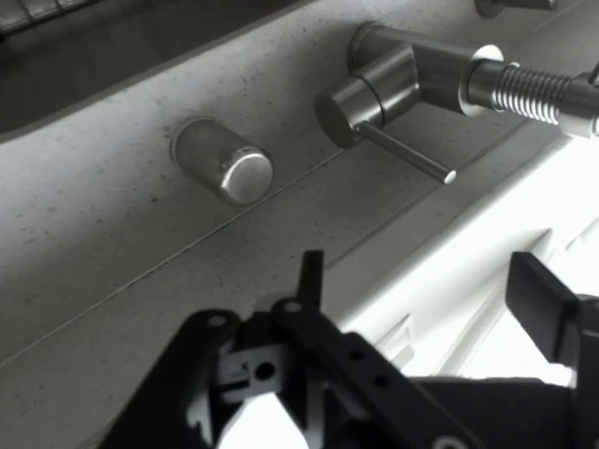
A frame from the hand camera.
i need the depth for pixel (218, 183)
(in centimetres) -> 28.7 cm.
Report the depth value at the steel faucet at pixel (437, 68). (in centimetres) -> 30.8 cm.
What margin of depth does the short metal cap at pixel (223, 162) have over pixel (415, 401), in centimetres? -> 20.8 cm.
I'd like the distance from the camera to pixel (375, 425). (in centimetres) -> 7.5 cm.
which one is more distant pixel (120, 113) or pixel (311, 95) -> Pixel (311, 95).
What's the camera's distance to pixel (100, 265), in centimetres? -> 33.2 cm.
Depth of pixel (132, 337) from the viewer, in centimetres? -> 31.0 cm.
